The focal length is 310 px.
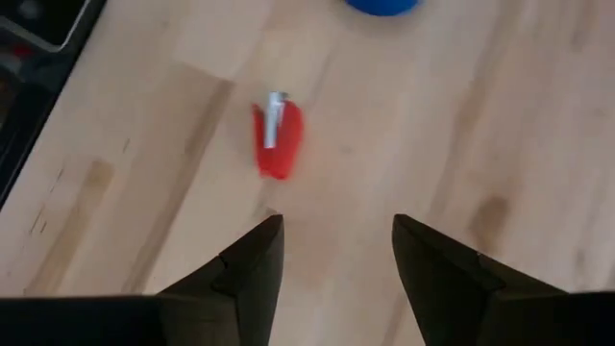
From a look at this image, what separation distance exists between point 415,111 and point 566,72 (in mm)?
88

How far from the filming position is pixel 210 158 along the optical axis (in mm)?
179

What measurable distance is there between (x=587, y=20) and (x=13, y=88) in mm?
338

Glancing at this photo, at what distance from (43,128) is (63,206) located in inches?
1.98

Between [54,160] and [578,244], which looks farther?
[54,160]

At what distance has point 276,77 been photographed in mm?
183

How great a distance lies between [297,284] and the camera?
0.553ft

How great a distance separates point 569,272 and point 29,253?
0.987ft

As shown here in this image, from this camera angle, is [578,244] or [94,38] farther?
[94,38]

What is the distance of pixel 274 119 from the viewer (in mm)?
165

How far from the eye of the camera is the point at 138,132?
7.22 inches

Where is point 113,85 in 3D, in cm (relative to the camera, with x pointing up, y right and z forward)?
(5.3, -12.1, 18.7)

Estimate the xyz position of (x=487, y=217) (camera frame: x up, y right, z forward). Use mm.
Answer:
(-24, 95, 167)

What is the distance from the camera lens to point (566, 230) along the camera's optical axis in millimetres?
164

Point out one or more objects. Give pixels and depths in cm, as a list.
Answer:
- red stapler [277, 137]: 16.3 cm

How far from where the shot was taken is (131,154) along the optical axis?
0.598ft

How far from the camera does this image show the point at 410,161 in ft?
0.567
